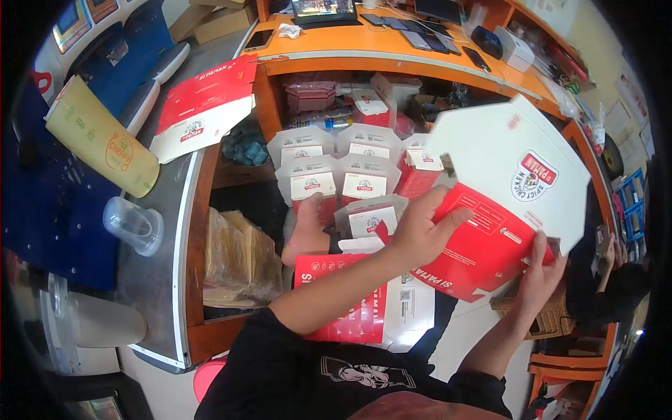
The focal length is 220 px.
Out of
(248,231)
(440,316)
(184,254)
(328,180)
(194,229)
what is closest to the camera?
(184,254)

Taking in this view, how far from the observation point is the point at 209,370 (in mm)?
286

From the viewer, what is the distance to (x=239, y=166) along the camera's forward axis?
98.5 centimetres

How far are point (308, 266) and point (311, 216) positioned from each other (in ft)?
0.68

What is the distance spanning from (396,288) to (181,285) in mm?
454

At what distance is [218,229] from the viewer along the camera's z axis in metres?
0.46

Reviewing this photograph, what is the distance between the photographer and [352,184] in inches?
35.03

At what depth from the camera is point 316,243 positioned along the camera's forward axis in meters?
0.57

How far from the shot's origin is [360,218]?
0.80 metres

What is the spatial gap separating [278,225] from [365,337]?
0.80 meters

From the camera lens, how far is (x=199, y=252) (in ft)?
1.19

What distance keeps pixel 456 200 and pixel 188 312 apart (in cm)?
44.2

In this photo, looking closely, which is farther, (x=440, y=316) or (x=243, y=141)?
(x=243, y=141)

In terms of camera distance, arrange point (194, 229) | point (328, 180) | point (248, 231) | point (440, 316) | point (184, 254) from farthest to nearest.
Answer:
1. point (328, 180)
2. point (248, 231)
3. point (440, 316)
4. point (194, 229)
5. point (184, 254)

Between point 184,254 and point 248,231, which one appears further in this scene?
point 248,231

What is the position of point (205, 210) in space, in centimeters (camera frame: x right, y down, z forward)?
(-26.7, 0.4, 40.5)

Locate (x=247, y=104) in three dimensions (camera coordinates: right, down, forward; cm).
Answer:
(-17.6, -21.9, 39.5)

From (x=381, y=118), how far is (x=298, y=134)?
35.4 centimetres

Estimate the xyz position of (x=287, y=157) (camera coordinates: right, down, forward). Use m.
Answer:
(-0.182, -0.211, 0.869)

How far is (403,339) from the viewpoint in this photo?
41.8cm

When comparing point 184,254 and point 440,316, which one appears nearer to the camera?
point 184,254

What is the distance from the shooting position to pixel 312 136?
2.825 ft

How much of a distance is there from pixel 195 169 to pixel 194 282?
21.6cm
